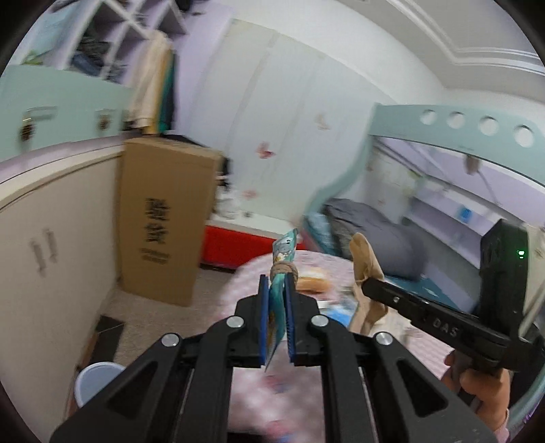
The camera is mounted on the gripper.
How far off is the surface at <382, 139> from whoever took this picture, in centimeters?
Approximately 156.0 cm.
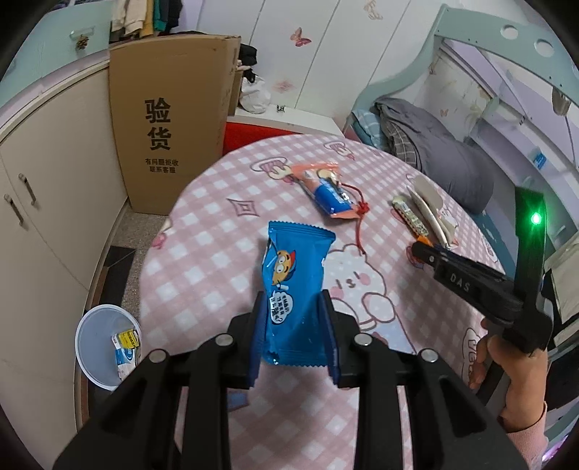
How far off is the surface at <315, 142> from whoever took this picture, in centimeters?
Approximately 32.5 cm.
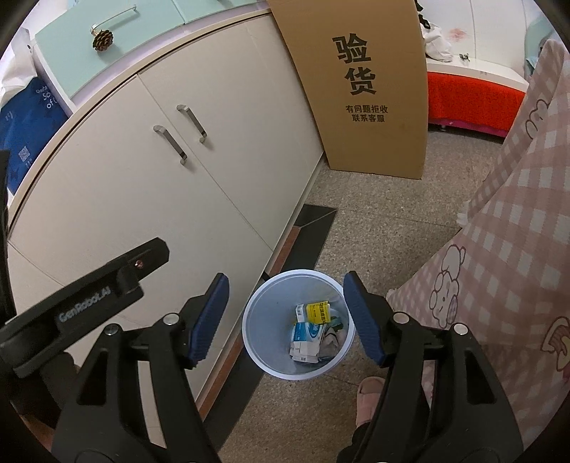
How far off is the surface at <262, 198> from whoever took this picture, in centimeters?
Approximately 66.9 cm.
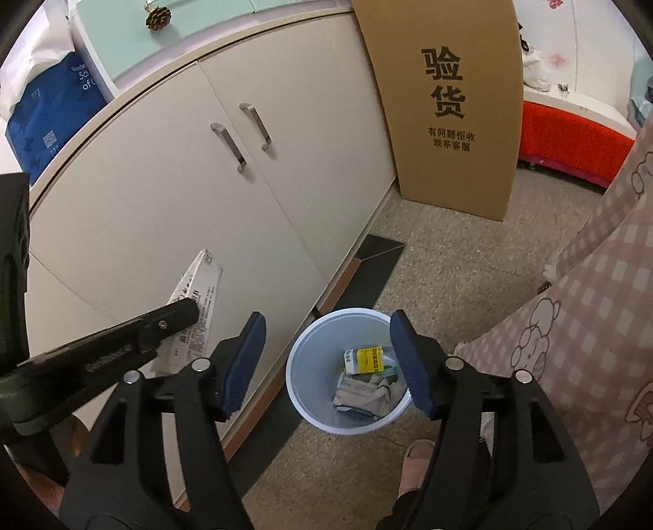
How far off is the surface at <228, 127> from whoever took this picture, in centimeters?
Approximately 36.9 cm.
